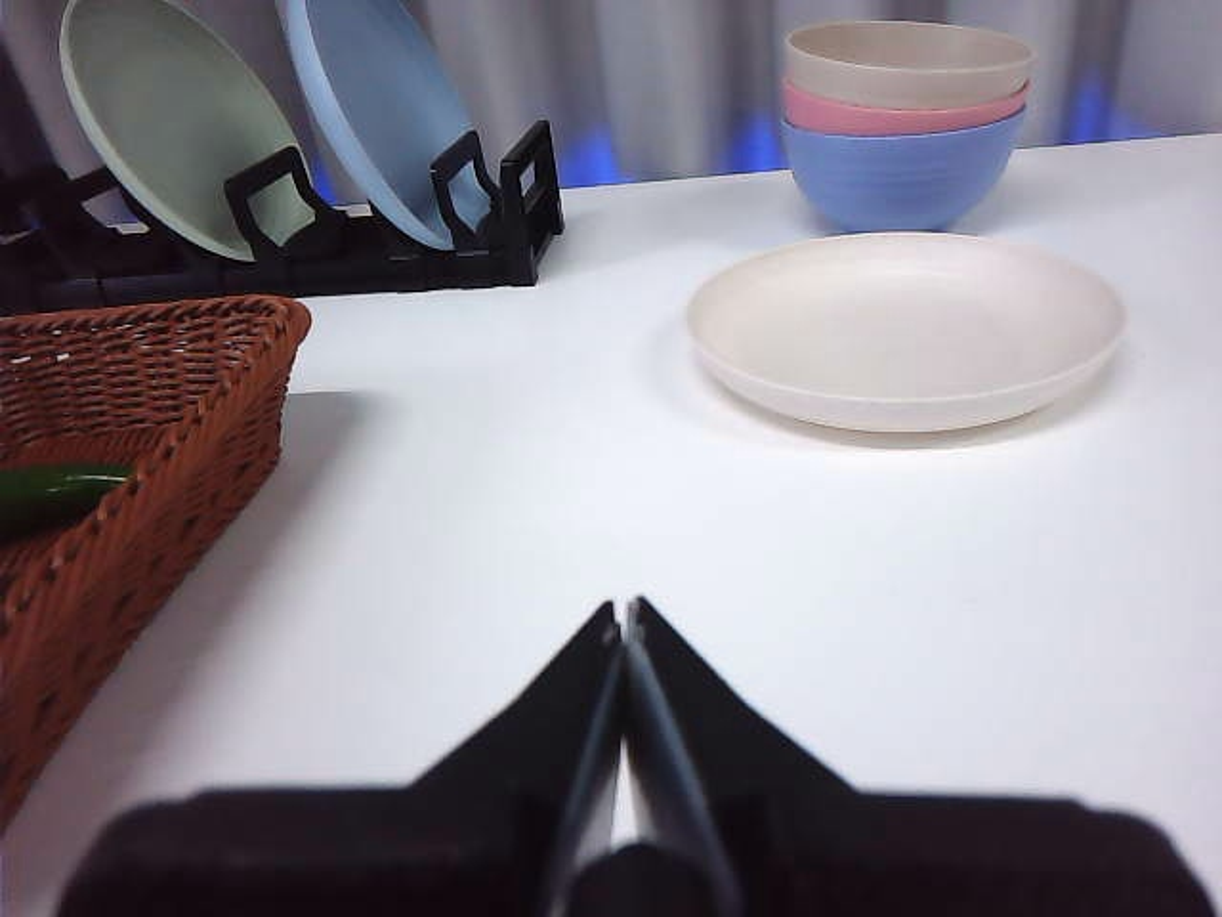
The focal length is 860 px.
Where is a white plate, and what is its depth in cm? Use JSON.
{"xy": [888, 333], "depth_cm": 44.5}
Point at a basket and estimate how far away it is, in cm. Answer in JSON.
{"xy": [167, 390], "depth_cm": 41.2}
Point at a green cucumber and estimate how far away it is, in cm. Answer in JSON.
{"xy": [44, 495], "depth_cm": 33.8}
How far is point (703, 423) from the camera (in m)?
0.398
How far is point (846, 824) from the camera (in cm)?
5.5
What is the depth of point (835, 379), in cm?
41.4
